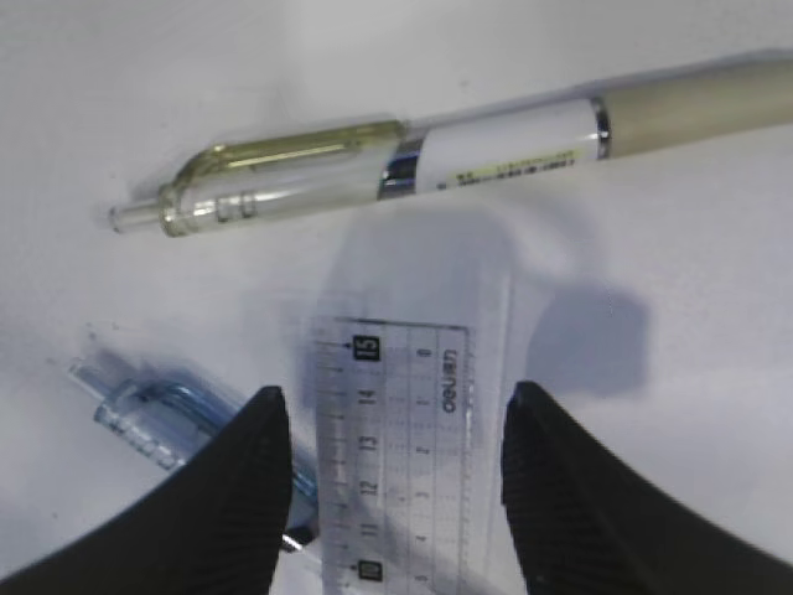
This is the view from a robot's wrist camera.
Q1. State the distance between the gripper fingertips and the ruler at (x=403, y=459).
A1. Estimated at 0.011m.

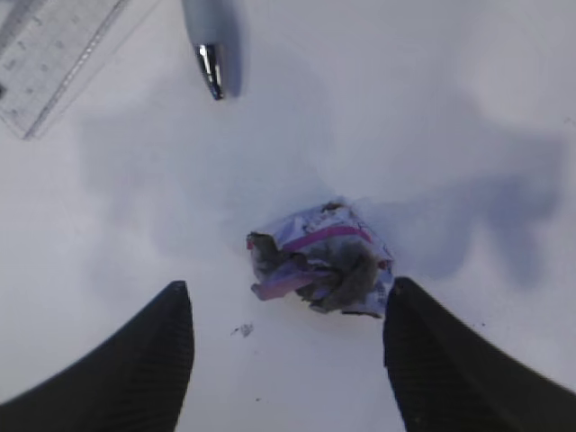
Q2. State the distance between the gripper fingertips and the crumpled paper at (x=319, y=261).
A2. Estimated at 0.014m.

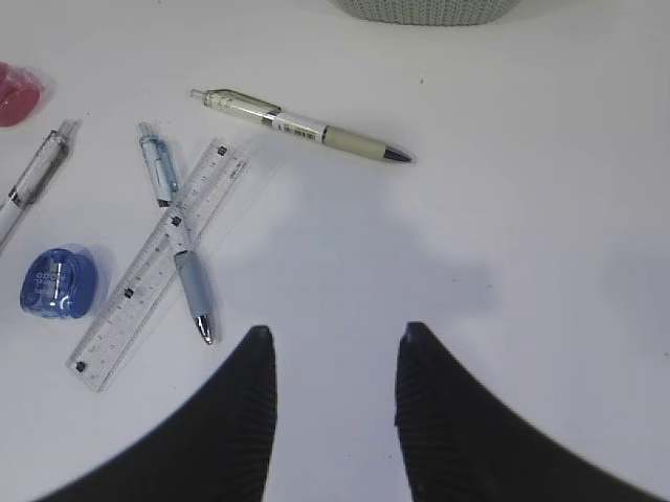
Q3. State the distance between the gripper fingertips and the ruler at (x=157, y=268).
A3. Estimated at 0.213m.

